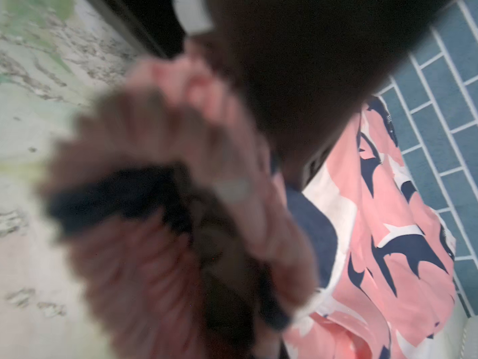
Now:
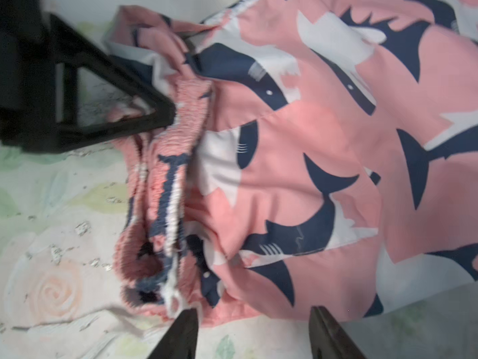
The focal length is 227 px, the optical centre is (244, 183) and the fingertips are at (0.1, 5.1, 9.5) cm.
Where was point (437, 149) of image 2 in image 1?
[383, 247]
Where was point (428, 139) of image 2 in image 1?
[380, 239]
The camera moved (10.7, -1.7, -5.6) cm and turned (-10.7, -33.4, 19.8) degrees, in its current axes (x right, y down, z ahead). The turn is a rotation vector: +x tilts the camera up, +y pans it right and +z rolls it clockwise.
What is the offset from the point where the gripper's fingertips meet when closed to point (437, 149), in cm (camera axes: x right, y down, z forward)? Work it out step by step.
Match in image 1: (383, 247)
Lens distortion: small
With the camera's turn undone = (383, 247) rotated by (10.7, 33.4, -19.8) degrees = (743, 105)
Shift in x = 743 - 437 = 306 px
Pixels from centre = 743 - 244 = 499 px
Depth = (focal length * move right - pixels from centre * move ahead) / shift = (227 * 10.7 - 499 * (-5.6)) / 306 = (2428.9 - (-2794.4)) / 306 = 5223.3 / 306 = 17.1 cm
Right of the camera = (x - centre x) * depth / focal length = (437 - 244) * 17.1 / 227 = 14.5 cm
Down from the camera = (y - centre y) * depth / focal length = (149 - 183) * 17.1 / 227 = -2.6 cm
From the fingertips = (right, down, depth) - fingertips = (14.5, -2.6, 17.1) - (0.1, 5.1, 9.5) = (14.4, -7.7, 7.6) cm
Is that point where the fingertips would close? no
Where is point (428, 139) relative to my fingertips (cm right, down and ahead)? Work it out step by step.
Match in image 1: (380, 239)
Lens distortion: small
With the camera's turn undone = (380, 239) rotated by (10.7, 33.4, -19.8) degrees = (728, 92)
Shift in x = 728 - 428 = 300 px
Pixels from centre = 728 - 244 = 484 px
Depth = (focal length * move right - pixels from centre * move ahead) / shift = (227 * 10.7 - 484 * (-5.6)) / 300 = (2428.9 - (-2710.4)) / 300 = 5139.3 / 300 = 17.1 cm
Right of the camera ≈ 13.9 cm
Down from the camera ≈ -3.1 cm
From the fingertips = (right, down, depth) - fingertips = (13.9, -3.1, 17.1) - (0.1, 5.1, 9.5) = (13.8, -8.2, 7.6) cm
Is that point where the fingertips would close? no
